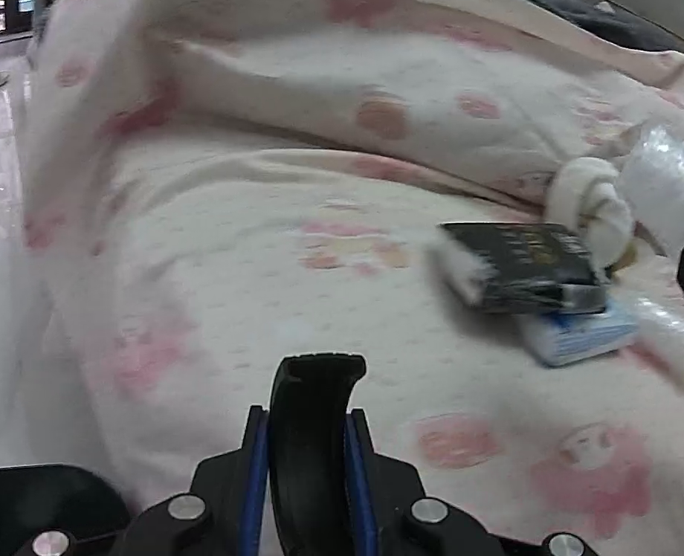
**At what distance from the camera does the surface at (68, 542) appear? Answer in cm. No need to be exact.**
6

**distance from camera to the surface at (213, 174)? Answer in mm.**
232

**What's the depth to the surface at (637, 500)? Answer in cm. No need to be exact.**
14

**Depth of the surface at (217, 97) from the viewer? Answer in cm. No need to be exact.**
26

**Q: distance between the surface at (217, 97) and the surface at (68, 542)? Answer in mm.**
257

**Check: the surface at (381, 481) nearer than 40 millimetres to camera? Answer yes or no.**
no

